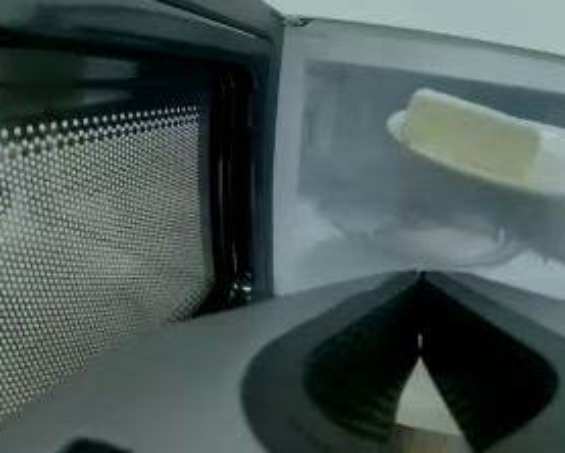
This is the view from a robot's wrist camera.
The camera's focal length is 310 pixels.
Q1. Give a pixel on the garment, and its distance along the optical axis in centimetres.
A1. Not found.

Q2. Point to the food, then give the depth in centimetres.
A2. <476, 139>, 9.1cm

